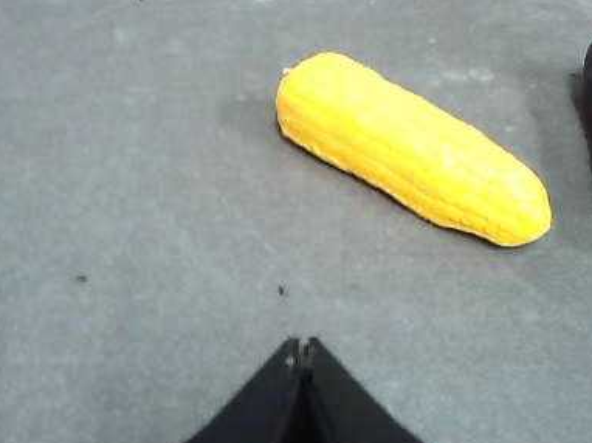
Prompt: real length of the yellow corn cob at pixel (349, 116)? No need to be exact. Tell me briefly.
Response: Roughly 131 mm.

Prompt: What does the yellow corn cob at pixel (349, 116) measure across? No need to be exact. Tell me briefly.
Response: Just about 41 mm.

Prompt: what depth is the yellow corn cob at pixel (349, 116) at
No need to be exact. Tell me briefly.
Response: Somewhere near 300 mm.

